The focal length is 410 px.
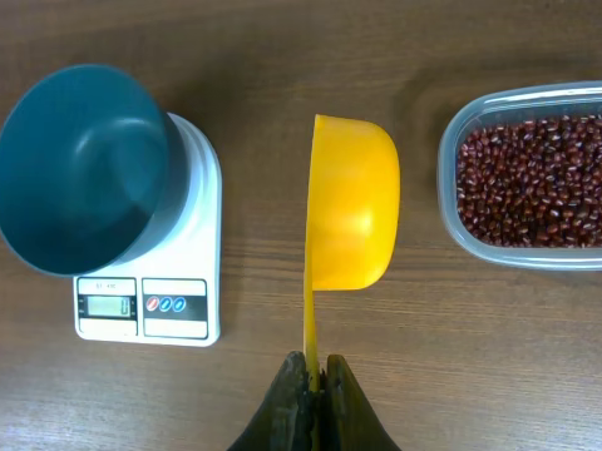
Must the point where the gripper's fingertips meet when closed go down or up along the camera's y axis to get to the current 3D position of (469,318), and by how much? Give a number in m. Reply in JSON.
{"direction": "down", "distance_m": 0.042}

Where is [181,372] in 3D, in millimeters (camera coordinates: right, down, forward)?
(-114, 141, 395)

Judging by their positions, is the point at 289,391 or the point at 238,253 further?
the point at 238,253

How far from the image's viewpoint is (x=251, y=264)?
386 mm

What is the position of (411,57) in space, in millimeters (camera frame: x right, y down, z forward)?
(101, -154, 366)

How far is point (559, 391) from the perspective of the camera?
305 mm

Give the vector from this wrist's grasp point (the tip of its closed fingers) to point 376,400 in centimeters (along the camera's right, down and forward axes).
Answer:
(6.0, 11.4, 24.7)

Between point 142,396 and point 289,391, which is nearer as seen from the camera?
point 289,391

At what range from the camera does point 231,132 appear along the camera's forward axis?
0.407 m

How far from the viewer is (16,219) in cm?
35.3

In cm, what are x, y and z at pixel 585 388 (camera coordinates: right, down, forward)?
(21.9, 12.6, 30.0)

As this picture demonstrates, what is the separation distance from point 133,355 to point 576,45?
49.2 cm

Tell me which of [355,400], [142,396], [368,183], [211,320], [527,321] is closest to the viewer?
[355,400]

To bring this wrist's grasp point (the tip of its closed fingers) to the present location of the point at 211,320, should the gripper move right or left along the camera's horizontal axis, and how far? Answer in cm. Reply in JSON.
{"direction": "left", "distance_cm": 8.5}

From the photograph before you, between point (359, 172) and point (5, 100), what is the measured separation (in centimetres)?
53.7

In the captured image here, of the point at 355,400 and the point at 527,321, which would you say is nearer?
the point at 355,400

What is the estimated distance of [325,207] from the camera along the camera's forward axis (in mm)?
122

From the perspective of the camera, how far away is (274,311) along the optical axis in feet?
1.231

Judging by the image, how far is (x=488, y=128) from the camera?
29.6 centimetres

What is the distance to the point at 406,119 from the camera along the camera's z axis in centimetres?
36.1

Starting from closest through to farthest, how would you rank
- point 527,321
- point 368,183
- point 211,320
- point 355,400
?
point 355,400, point 368,183, point 527,321, point 211,320

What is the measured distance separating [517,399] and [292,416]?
32.1 centimetres

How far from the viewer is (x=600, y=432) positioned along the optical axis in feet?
0.966

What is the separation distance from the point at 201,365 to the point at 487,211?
0.947 feet

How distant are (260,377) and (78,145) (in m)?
0.276

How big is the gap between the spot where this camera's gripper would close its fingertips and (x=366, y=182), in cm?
5.9

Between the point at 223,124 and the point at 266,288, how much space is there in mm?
168
